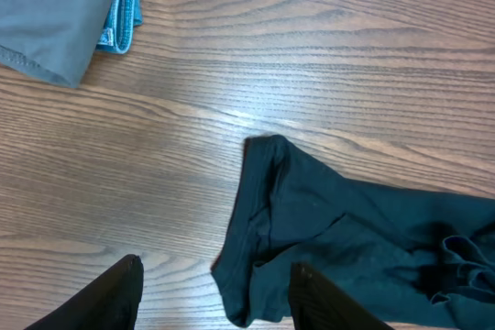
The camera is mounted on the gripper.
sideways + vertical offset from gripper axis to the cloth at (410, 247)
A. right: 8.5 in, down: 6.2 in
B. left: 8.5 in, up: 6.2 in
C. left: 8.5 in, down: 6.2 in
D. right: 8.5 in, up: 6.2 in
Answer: A. right: 8.5 in, down: 6.2 in
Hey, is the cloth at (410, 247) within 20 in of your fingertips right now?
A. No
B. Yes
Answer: B. Yes
